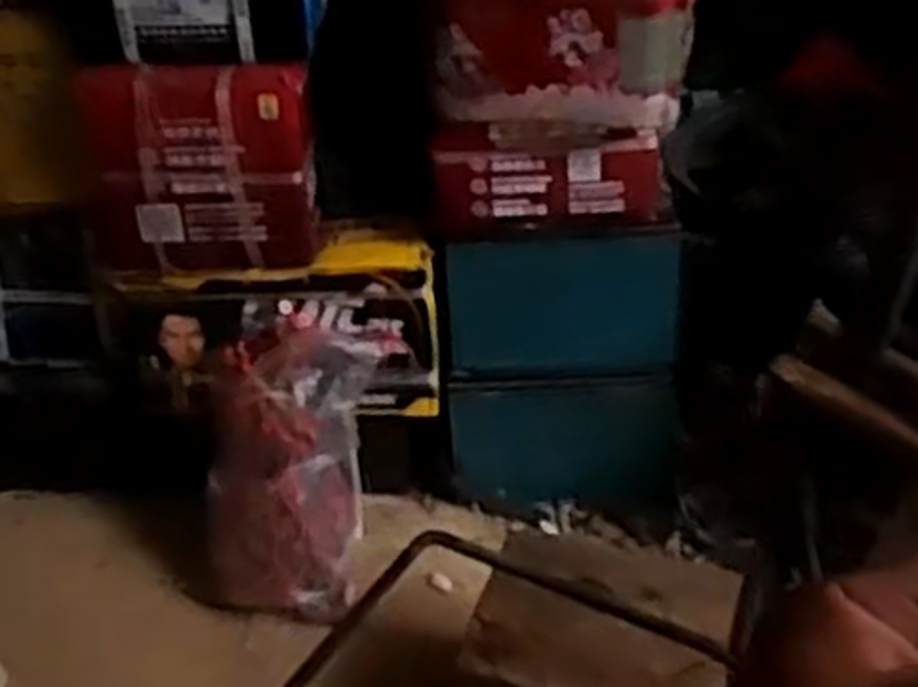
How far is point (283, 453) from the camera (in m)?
1.135
